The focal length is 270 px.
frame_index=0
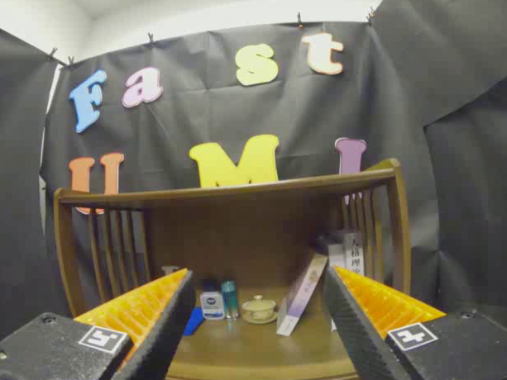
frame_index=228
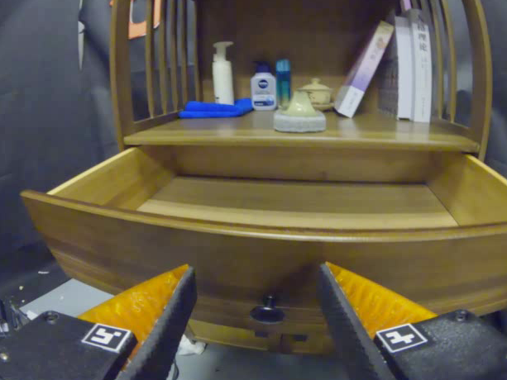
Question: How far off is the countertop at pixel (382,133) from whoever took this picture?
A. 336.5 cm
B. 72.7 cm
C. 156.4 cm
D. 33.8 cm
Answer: D

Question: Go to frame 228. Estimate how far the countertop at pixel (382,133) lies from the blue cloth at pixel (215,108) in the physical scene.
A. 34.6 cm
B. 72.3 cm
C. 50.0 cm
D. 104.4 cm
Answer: A

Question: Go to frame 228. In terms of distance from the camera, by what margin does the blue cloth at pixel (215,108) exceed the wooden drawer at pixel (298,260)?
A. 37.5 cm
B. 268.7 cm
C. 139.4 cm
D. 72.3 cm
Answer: A

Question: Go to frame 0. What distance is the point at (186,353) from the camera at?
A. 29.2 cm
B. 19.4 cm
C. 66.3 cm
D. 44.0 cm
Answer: D

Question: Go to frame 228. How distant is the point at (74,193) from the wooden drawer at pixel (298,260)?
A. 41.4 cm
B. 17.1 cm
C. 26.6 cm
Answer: C

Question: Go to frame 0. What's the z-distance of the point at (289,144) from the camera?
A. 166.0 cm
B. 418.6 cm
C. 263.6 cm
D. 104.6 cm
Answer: D

